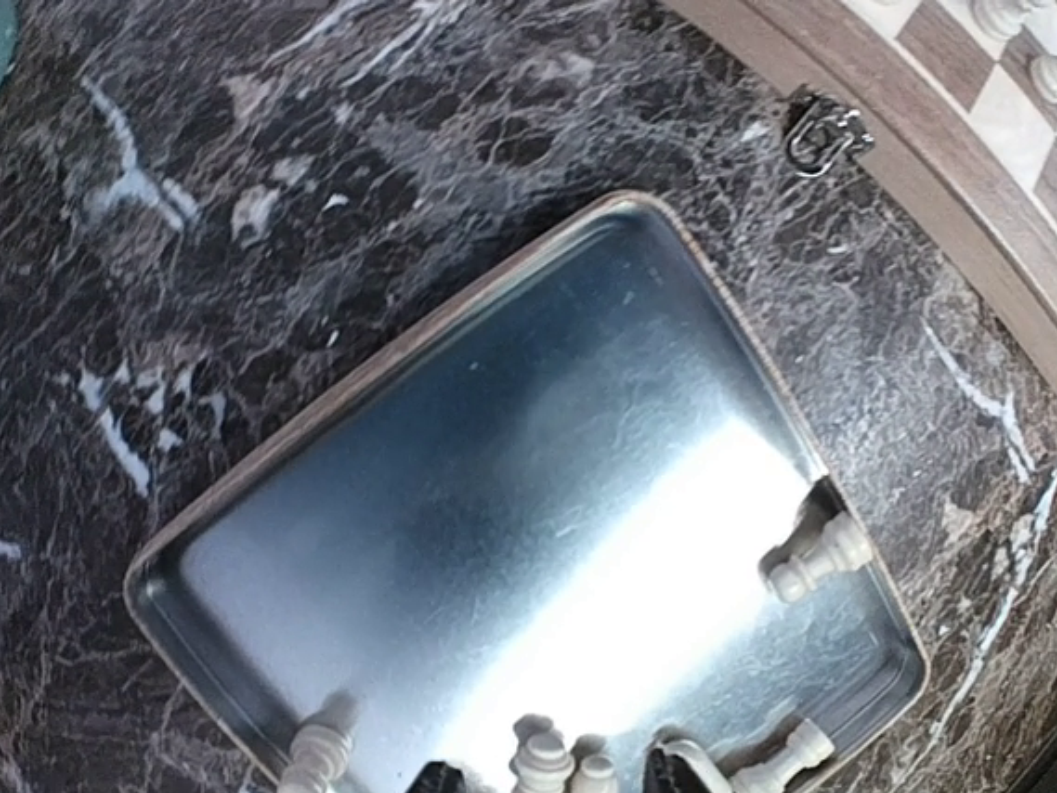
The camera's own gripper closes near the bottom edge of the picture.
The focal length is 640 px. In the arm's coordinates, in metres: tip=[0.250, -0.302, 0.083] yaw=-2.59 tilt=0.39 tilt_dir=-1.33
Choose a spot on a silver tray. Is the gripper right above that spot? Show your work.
Silver tray: pixel (513, 524)
Where the gripper would land: (522, 644)
Gap right in the picture ≈ -0.002 m
Gap up in the picture ≈ 0.032 m
Picture right, in the arm's axes = (cos(yaw), sin(yaw)) = (cos(-2.59), sin(-2.59)) = (-0.852, -0.524)
Picture up, in the arm's axes = (-sin(yaw), cos(yaw)) = (0.524, -0.852)
Move = gap right × picture right + gap up × picture up = -0.002 × (-0.852, -0.524) + 0.032 × (0.524, -0.852) = (0.018, -0.026) m
New position = tip + move = (0.250, -0.302) + (0.018, -0.026) = (0.268, -0.328) m
Length of the move = √(0.018² + (-0.026)²) = 0.032 m
Lined up (within 0.02 m)? 0.032 ≥ 0.02, so no
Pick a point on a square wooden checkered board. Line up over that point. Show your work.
Square wooden checkered board: pixel (1033, 134)
Where the gripper would land: (522, 644)
Gap right in the picture ≈ 0.158 m
Gap up in the picture ≈ 0.144 m
Picture right, in the arm's axes = (cos(yaw), sin(yaw)) = (cos(-2.59), sin(-2.59)) = (-0.852, -0.524)
Picture up, in the arm's axes = (-sin(yaw), cos(yaw)) = (0.524, -0.852)
Move = gap right × picture right + gap up × picture up = 0.158 × (-0.852, -0.524) + 0.144 × (0.524, -0.852) = (-0.059, -0.205) m
New position = tip + move = (0.250, -0.302) + (-0.059, -0.205) = (0.191, -0.507) m
Length of the move = √((-0.059)² + (-0.205)²) = 0.213 m
Lined up before moving (within 0.02 m)? 0.213 ≥ 0.02, so no
